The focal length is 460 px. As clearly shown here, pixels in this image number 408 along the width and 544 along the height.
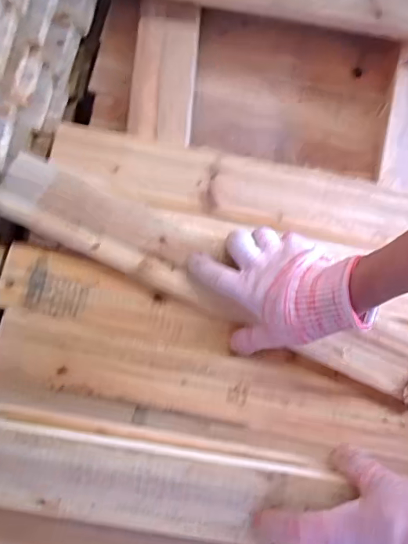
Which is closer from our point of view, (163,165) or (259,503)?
(259,503)

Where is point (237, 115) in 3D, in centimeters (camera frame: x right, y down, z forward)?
(4.4, -20.1, 59.0)

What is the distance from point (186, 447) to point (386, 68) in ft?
1.71

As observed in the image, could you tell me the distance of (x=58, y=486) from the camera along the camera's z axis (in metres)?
0.39

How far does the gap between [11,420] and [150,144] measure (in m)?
0.32

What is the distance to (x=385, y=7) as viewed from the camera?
53.0 cm

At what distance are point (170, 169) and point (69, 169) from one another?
0.11 meters

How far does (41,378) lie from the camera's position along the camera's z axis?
1.563ft

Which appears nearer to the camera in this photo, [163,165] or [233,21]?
[163,165]

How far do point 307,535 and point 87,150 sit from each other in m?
0.44

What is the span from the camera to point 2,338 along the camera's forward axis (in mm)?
484

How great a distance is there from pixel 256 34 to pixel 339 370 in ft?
1.42

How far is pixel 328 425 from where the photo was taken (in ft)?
1.51

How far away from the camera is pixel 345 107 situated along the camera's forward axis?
590 mm

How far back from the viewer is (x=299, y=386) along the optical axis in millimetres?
470

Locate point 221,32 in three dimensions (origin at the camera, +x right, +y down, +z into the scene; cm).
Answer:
(2.3, -30.6, 59.2)

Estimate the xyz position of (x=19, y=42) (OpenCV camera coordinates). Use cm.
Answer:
(-19.1, -23.8, 49.0)

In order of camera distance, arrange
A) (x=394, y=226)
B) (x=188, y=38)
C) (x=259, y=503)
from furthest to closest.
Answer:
(x=188, y=38), (x=394, y=226), (x=259, y=503)

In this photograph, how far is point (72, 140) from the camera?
524 mm

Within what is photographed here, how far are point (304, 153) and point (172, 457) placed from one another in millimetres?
398

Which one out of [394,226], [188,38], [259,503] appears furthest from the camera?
[188,38]

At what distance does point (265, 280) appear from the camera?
42.9 cm

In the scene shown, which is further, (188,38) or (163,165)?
(188,38)
